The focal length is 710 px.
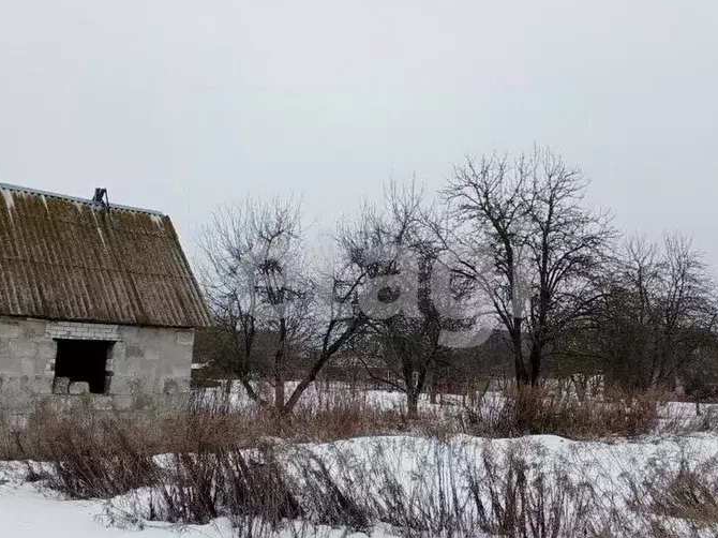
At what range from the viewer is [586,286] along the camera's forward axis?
19677 millimetres

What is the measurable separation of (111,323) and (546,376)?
1159 centimetres

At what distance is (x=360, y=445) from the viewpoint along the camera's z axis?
354 inches

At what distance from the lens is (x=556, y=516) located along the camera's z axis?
581 cm

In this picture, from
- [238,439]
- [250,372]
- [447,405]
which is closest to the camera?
[238,439]

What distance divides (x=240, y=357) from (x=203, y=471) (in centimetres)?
1399

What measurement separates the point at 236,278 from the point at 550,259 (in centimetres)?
941

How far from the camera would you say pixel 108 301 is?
1377 centimetres

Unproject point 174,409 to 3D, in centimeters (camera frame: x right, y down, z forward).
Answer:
(-362, 278, 1406)

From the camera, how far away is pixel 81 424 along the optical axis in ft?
33.9

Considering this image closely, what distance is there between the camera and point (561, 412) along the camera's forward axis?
42.3ft

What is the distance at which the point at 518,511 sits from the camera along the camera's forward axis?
6018 mm

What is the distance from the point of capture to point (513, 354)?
2102 cm

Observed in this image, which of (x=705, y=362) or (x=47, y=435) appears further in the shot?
(x=705, y=362)

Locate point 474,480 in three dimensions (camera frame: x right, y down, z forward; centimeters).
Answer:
(105, 193, 641)

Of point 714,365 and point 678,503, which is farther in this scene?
point 714,365

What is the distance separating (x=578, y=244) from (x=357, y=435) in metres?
11.1

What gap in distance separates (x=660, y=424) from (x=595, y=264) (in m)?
6.93

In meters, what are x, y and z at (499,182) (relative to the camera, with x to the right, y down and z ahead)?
(4.11, -2.51, 20.56)

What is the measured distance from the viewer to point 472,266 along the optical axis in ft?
66.8

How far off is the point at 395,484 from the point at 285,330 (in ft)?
47.9

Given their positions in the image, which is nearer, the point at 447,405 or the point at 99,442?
the point at 99,442

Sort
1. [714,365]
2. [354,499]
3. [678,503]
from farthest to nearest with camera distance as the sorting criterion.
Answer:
[714,365]
[354,499]
[678,503]
